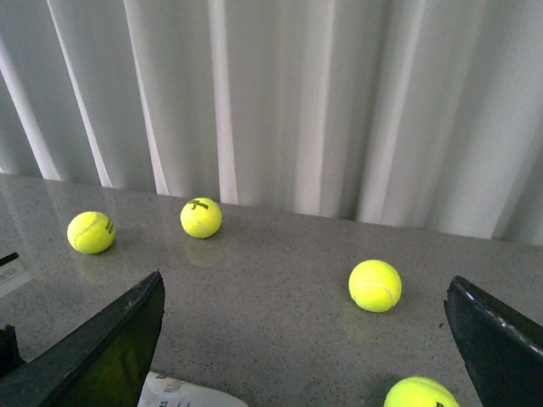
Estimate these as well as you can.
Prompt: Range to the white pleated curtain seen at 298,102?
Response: 23.0 in, roughly.

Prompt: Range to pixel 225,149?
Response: 24.8 in, roughly.

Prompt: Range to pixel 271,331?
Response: 16.7 in, roughly.

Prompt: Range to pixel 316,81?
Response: 21.3 in, roughly.

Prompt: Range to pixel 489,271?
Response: 20.9 in, roughly.

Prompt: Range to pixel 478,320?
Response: 3.3 in, roughly.

